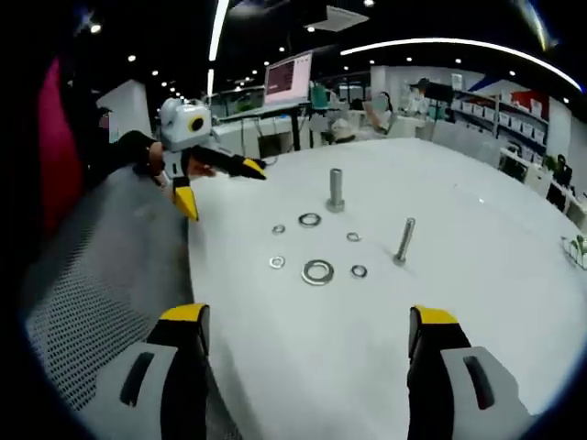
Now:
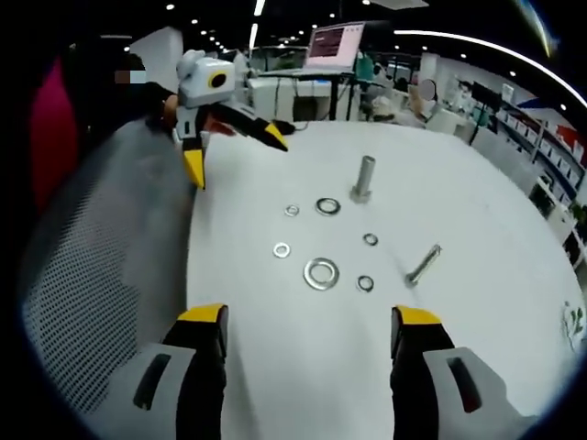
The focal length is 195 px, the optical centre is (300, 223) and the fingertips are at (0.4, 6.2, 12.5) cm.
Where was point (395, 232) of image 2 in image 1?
[374, 225]
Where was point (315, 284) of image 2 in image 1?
[313, 281]
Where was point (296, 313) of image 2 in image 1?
[302, 309]
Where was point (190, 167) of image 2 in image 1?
[182, 202]
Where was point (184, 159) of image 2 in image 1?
[176, 196]
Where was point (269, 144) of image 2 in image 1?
[248, 176]
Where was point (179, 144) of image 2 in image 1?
[169, 183]
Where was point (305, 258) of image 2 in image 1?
[300, 264]
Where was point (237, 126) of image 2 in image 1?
[217, 164]
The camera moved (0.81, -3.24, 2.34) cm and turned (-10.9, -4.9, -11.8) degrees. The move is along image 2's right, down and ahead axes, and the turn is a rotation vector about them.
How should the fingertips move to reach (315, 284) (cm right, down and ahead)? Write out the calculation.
Match in image 1: (313, 281)
Lens distortion: small
Without the rotation = (313, 281) rotated by (10.9, 4.9, 11.8) degrees = (321, 246)
Disparity in y = 246 - 284 = -38 px
Pixels from centre = 246 - 223 = 23 px
Depth = (focal length * move down - pixels from centre * move ahead) / disparity = (195 * (-3.24) - 23 * 2.34) / (-38) = (-631.8 - 53.82) / (-38) = -685.62 / (-38) = 18.0 cm
Right of the camera: about 1.5 cm
Down from the camera: about 5.9 cm
From the fingertips = (right, down, depth) - fingertips = (1.5, 5.9, 18.0) - (0.4, 6.2, 12.5) = (1.1, -0.3, 5.5) cm
Would closing now pinch that exact spot? no
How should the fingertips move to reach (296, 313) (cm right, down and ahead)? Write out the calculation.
Match in image 1: (302, 309)
Lens distortion: small
Without the rotation = (302, 309) rotated by (10.9, 4.9, 11.8) degrees = (305, 268)
Disparity in y = 268 - 313 = -45 px
Pixels from centre = 268 - 223 = 45 px
Depth = (focal length * move down - pixels from centre * move ahead) / disparity = (195 * (-3.24) - 45 * 2.34) / (-45) = (-631.8 - 105.3) / (-45) = -737.1 / (-45) = 16.4 cm
Right of the camera: about -0.3 cm
Down from the camera: about 8.1 cm
From the fingertips = (right, down, depth) - fingertips = (-0.3, 8.1, 16.4) - (0.4, 6.2, 12.5) = (-0.7, 1.9, 3.9) cm
Would closing now pinch that exact spot? no
